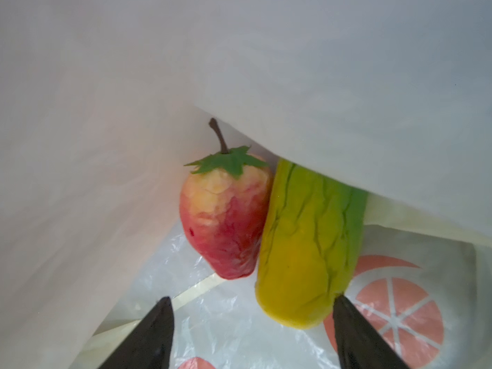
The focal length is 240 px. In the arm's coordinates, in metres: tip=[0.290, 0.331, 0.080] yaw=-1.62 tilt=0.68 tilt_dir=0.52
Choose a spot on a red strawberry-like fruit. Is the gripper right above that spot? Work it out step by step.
Red strawberry-like fruit: pixel (227, 221)
Going straight down, the gripper lands at: (269, 289)
Offset right in the image ≈ -0.022 m
Offset up in the image ≈ 0.030 m
Image right, in the arm's axes = (cos(yaw), sin(yaw)) = (cos(-1.62), sin(-1.62)) = (-0.049, -0.999)
Image up, in the arm's axes = (-sin(yaw), cos(yaw)) = (0.999, -0.049)
Move = offset right * image right + offset up * image up = -0.022 * (-0.049, -0.999) + 0.030 * (0.999, -0.049) = (0.031, 0.021) m
New position = tip + move = (0.290, 0.331) + (0.031, 0.021) = (0.321, 0.352) m
Distance to move = sqrt(0.031^2 + 0.021^2) = 0.037 m
Lined up (within 0.02 m)? 0.037 >= 0.02, so no
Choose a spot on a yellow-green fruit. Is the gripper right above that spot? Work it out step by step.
Yellow-green fruit: pixel (307, 248)
Going straight down, the gripper lands at: (269, 289)
Offset right in the image ≈ 0.018 m
Offset up in the image ≈ 0.020 m
Image right, in the arm's axes = (cos(yaw), sin(yaw)) = (cos(-1.62), sin(-1.62)) = (-0.049, -0.999)
Image up, in the arm's axes = (-sin(yaw), cos(yaw)) = (0.999, -0.049)
Move = offset right * image right + offset up * image up = 0.018 * (-0.049, -0.999) + 0.020 * (0.999, -0.049) = (0.019, -0.019) m
New position = tip + move = (0.290, 0.331) + (0.019, -0.019) = (0.309, 0.312) m
Distance to move = sqrt(0.019^2 + (-0.019)^2) = 0.027 m
Lined up (within 0.02 m)? 0.027 >= 0.02, so no
